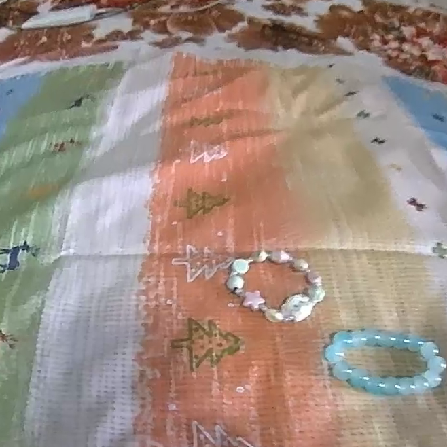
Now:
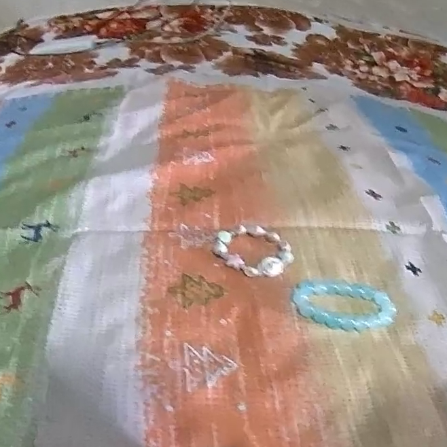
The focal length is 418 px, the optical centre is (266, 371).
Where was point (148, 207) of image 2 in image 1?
[147, 222]
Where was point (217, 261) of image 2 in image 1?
[231, 299]
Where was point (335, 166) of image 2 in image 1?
[371, 166]
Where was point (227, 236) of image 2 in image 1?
[243, 265]
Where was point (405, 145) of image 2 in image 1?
[446, 138]
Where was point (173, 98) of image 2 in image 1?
[180, 77]
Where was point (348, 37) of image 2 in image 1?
[376, 10]
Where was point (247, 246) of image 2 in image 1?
[268, 278]
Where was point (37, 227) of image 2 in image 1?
[13, 251]
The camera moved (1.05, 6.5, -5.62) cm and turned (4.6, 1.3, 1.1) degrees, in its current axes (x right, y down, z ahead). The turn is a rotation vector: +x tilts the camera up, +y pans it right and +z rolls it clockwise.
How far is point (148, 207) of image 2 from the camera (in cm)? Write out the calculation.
In image 1: (147, 222)
Lens distortion: too large to triangulate
Depth by eye ≈ 35.5 cm
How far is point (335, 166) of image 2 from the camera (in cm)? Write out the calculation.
In image 1: (371, 166)
Lens distortion: too large to triangulate
Depth by eye ≈ 44.0 cm
